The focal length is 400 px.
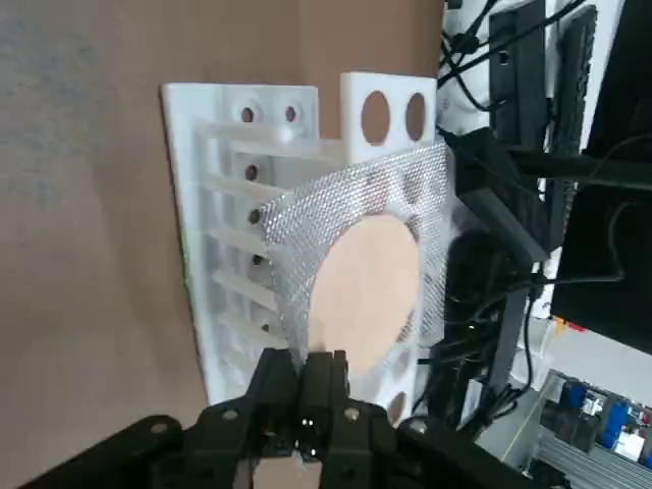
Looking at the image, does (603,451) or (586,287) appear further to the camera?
(603,451)

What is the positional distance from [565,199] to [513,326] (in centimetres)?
34.6

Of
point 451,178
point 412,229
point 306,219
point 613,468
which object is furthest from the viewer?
point 613,468

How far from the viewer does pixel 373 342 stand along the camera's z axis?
0.205 m

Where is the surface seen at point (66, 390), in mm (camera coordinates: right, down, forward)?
(-130, 71, 194)

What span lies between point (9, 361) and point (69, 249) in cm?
5.5

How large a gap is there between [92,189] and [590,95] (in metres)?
0.818

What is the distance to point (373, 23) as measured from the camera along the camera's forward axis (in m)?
0.290

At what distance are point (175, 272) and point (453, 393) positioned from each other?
0.415 m

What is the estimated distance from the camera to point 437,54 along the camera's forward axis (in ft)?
1.181

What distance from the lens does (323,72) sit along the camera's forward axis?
267mm

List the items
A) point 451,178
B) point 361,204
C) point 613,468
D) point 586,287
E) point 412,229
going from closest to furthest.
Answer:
point 361,204 → point 412,229 → point 451,178 → point 586,287 → point 613,468

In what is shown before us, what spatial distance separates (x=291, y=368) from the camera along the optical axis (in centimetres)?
13.5

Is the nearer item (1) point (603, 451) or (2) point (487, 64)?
(2) point (487, 64)

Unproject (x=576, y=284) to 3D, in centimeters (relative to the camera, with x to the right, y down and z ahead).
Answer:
(39.3, 5.7, 62.3)

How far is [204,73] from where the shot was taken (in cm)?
20.7

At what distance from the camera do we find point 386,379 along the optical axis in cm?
22.9

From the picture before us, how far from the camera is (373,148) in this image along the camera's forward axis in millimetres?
172

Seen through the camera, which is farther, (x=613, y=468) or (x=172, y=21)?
(x=613, y=468)

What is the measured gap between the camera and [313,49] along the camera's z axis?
0.839 ft

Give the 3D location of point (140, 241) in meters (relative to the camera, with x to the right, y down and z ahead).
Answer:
(-0.098, -0.004, 0.203)

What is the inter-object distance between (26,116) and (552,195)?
0.777 metres

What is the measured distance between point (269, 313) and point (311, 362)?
0.453 feet
